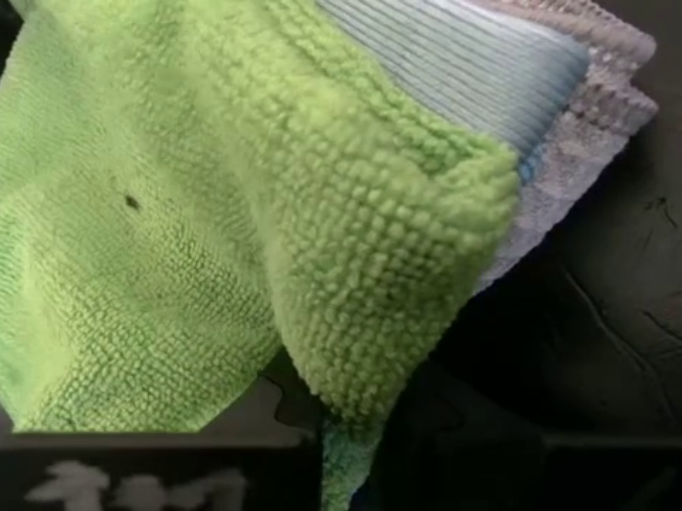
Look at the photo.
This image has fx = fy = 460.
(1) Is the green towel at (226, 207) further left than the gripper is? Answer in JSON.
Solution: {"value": true}
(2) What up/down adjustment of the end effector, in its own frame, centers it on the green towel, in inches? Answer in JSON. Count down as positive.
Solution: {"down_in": -1.2}
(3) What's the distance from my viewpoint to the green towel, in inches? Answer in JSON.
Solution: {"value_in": 4.1}
